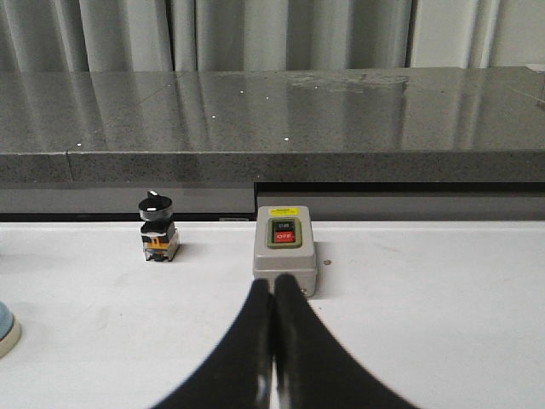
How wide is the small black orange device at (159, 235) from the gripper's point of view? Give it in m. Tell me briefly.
Best guess: 0.033 m.
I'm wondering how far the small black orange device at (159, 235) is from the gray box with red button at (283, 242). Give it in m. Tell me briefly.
~0.138 m
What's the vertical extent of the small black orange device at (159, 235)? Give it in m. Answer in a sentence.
Its top is 0.067 m up.
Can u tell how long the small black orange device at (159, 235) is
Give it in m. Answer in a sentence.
I'd guess 0.074 m.
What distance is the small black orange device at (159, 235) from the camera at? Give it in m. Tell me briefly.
Roughly 0.441 m.
